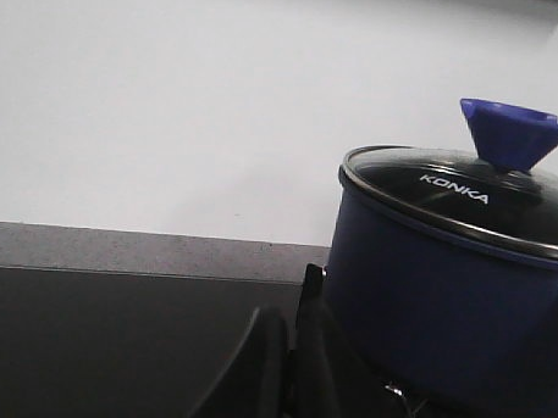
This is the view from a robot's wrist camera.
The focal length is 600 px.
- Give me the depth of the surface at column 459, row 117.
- Depth: 23.4 in.
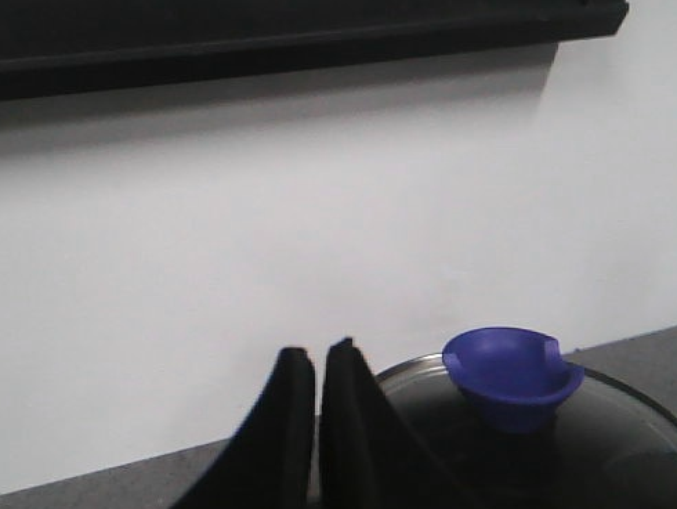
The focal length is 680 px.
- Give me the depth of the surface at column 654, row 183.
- Depth: 25.1 in.
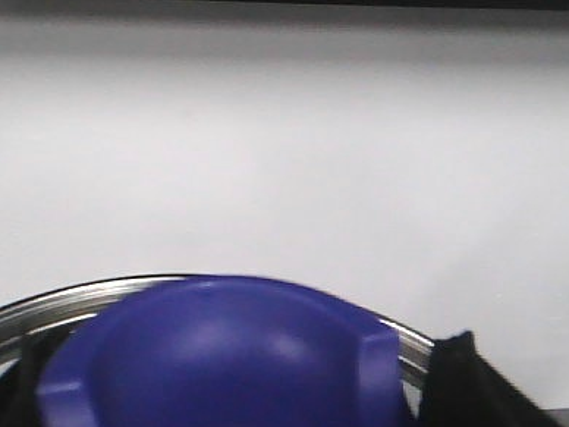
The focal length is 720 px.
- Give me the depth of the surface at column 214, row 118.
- Depth: 15.1 in.
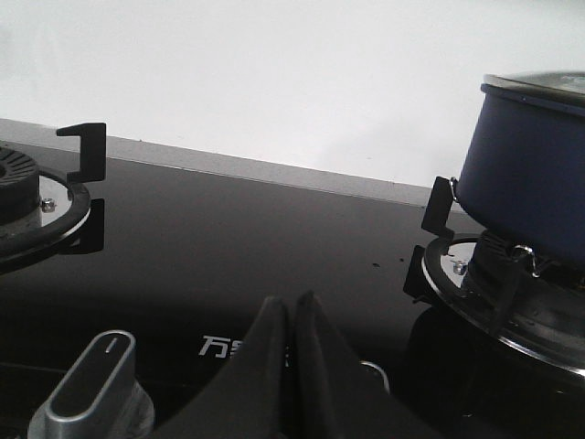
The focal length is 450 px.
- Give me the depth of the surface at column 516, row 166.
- Depth: 10.3 in.
